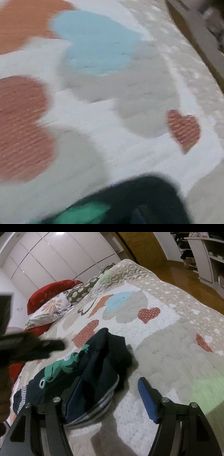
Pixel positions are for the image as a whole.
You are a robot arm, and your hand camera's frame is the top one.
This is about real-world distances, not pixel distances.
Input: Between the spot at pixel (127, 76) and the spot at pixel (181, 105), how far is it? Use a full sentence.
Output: The distance from the spot at pixel (181, 105) to the spot at pixel (127, 76) is 6.3 centimeters.
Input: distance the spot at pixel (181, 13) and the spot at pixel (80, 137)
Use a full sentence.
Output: The real-world distance between the spot at pixel (181, 13) and the spot at pixel (80, 137) is approximately 153.8 centimeters.
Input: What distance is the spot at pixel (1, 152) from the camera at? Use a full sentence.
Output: The spot at pixel (1, 152) lies at roughly 15.1 centimeters from the camera.
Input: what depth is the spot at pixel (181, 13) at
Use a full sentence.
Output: The image puts the spot at pixel (181, 13) at a depth of 144.8 centimeters.
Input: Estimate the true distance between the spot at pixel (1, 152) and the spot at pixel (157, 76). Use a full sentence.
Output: The 3D distance between the spot at pixel (1, 152) and the spot at pixel (157, 76) comes to 16.4 centimeters.
